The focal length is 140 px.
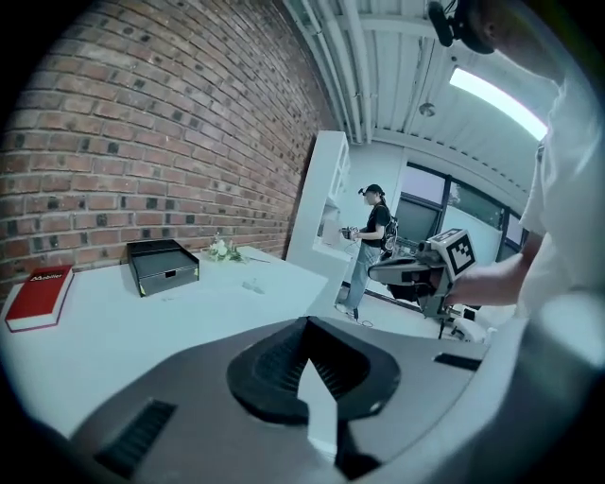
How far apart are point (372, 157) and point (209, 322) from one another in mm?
2863

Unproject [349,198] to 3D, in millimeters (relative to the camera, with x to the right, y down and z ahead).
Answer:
(764, -787, 2290)

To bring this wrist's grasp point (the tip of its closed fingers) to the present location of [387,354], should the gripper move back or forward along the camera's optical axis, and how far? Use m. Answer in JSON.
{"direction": "back", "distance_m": 0.058}

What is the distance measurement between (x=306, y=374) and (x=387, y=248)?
1.43 meters

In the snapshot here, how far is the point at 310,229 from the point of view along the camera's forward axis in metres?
1.31

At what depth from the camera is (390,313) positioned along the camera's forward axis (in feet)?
6.20

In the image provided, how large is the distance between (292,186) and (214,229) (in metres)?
0.81

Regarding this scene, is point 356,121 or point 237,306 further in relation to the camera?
point 356,121

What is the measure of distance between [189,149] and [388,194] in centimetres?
254.1

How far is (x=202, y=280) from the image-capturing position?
0.44 m

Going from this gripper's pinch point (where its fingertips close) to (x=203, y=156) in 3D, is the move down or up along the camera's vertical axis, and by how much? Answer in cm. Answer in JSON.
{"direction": "up", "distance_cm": 44.5}

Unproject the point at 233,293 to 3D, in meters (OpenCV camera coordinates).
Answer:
(-0.235, 0.162, 0.431)

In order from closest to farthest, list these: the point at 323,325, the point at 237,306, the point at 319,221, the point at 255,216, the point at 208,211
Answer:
the point at 323,325, the point at 237,306, the point at 208,211, the point at 255,216, the point at 319,221

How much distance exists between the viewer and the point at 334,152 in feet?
3.81

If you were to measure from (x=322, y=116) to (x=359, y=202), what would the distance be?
141.2cm

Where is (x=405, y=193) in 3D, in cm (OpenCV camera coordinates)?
(181.8, -92.5, 218.1)

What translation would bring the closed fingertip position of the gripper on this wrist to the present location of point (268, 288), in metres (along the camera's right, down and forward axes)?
(-0.142, 0.117, 0.415)

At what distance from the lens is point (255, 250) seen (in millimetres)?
920

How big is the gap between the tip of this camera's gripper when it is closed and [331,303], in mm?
1327

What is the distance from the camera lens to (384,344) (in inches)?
2.40

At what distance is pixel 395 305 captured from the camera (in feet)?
7.08

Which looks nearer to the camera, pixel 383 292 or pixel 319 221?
pixel 319 221

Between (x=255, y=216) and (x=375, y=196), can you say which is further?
(x=375, y=196)

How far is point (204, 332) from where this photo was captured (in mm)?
260

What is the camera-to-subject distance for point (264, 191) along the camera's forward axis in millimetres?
944

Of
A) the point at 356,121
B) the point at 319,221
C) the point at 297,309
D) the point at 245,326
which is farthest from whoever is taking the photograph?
the point at 356,121

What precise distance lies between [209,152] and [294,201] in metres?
0.92
